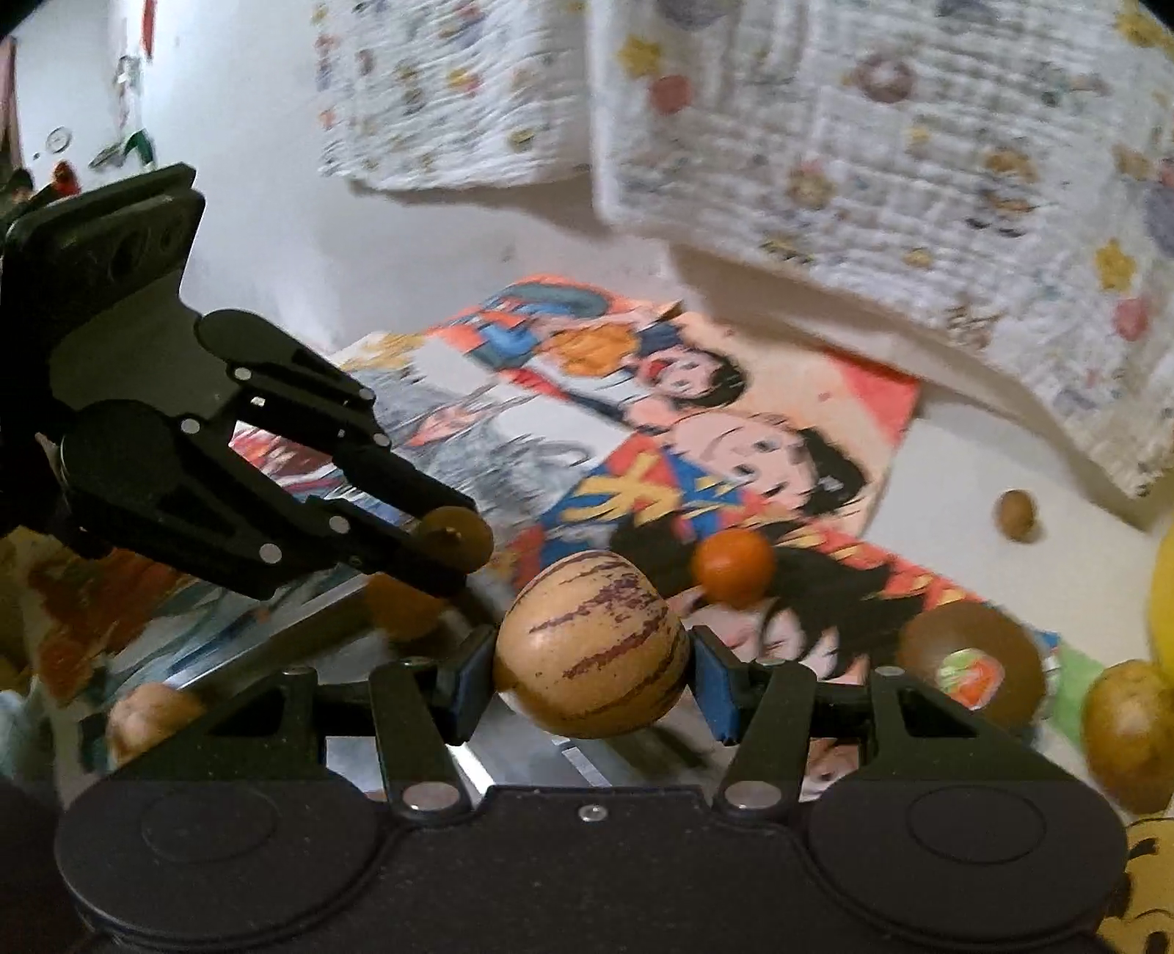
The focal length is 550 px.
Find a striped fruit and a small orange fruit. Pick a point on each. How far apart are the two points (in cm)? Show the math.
Striped fruit: at (593, 654), depth: about 12.2 cm
Small orange fruit: at (731, 568), depth: about 22.2 cm
Difference in the image plane: about 5.8 cm
Depth difference = 22.2 - 12.2 = 10.0 cm
Straight-line distance = sqrt(difference in the image plane^2 + depth difference^2) = sqrt(5.8^2 + 10.0^2) = 11.6 cm
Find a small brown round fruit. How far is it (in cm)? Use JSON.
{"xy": [1017, 505], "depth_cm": 24.4}
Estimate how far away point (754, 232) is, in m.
0.310
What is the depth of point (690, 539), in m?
0.265
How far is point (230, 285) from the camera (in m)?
1.276
